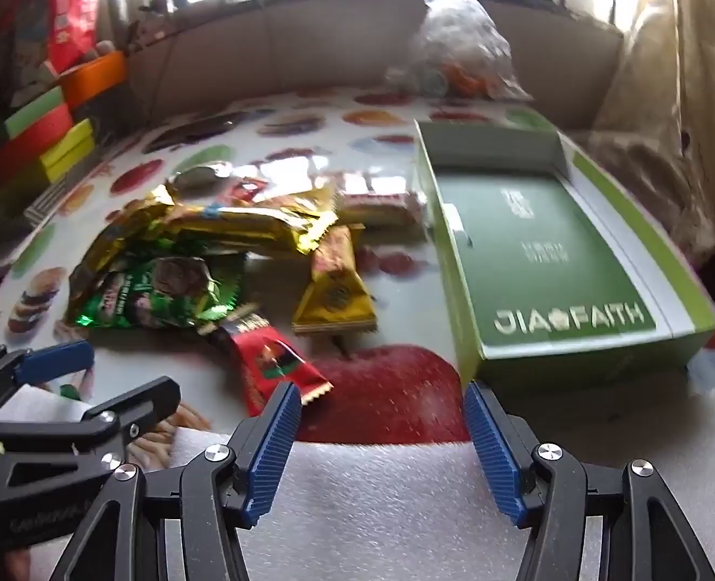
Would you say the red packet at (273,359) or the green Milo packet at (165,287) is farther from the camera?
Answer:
The green Milo packet
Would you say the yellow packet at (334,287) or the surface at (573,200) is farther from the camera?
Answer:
The surface at (573,200)
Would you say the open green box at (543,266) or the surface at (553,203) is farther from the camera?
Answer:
The surface at (553,203)
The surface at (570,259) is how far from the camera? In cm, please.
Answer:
18.2 cm
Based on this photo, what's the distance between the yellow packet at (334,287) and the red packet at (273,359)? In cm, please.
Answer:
4.6 cm
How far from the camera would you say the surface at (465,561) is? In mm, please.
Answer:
82 mm
